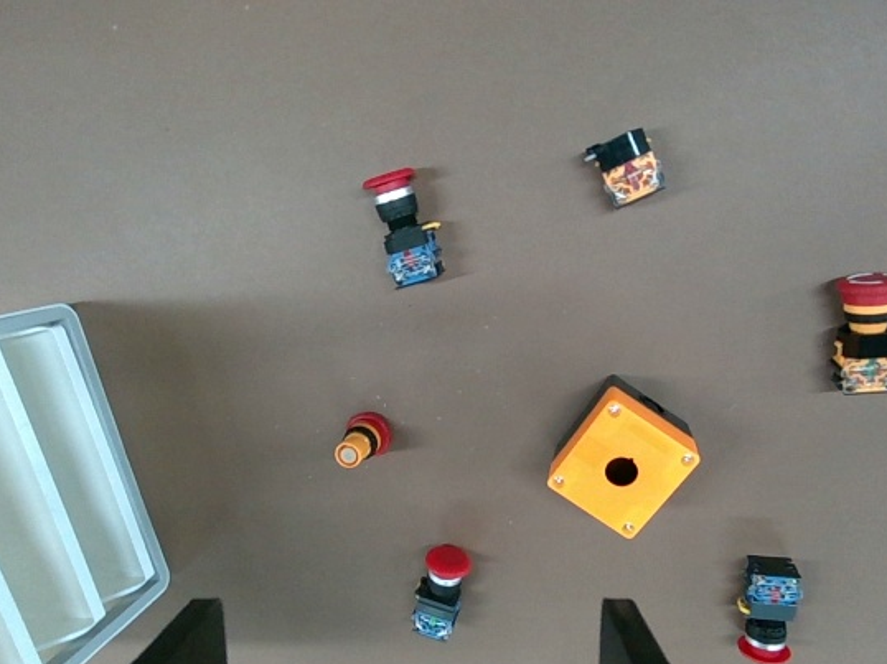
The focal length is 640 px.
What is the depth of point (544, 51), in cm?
41.5
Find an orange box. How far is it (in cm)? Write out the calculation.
Position in the image: (628, 452)
Edge pixels: (586, 512), (661, 408)
Size in the image = sqrt((661 - 586)**2 + (512 - 408)**2) = 128 px
Actual size ~ 9.0 cm
Depth = focal length * actual size / size in the image = 640 * 9.0 / 128 = 45.0 cm
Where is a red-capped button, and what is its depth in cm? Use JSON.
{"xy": [869, 289], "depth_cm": 39.3}
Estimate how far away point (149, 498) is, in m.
0.604
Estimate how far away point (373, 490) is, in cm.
54.8
